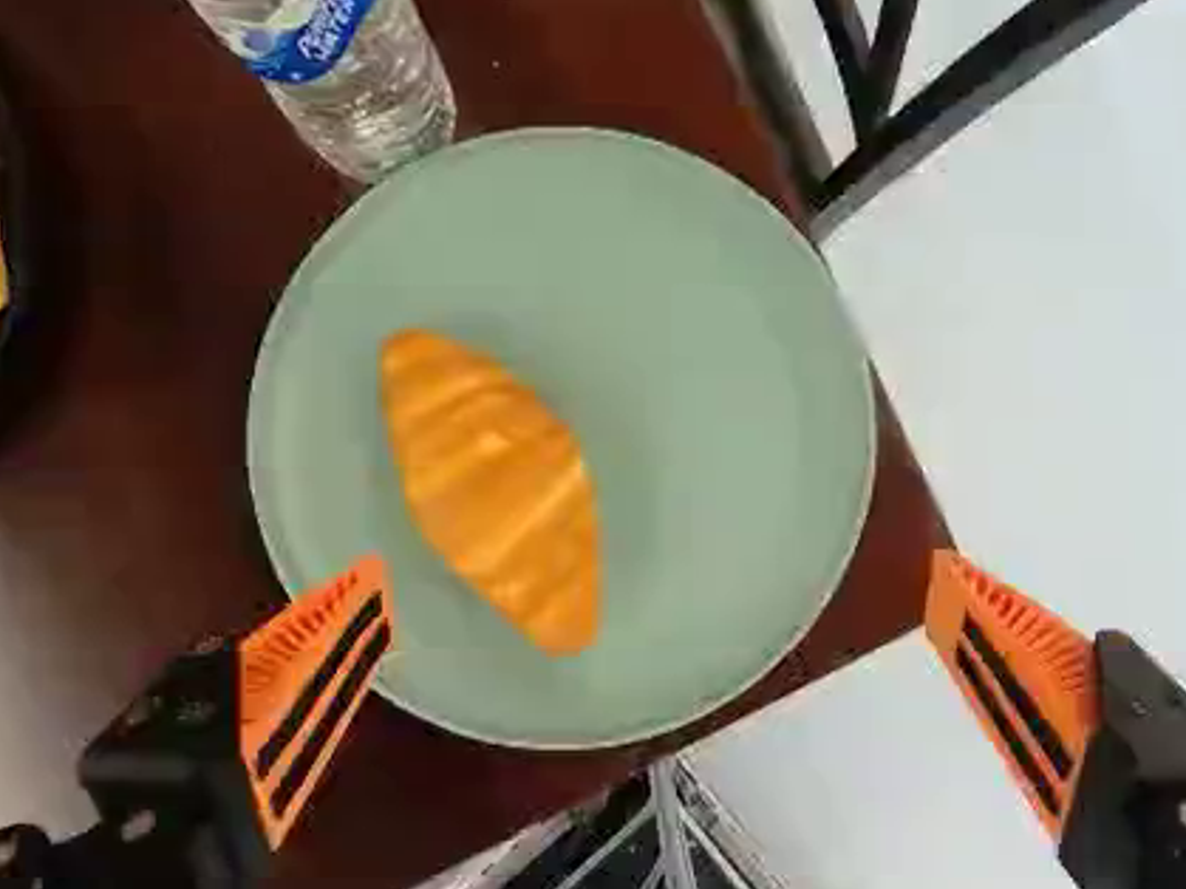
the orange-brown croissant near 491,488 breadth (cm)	7
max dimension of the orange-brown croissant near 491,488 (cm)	12
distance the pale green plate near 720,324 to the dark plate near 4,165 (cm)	31
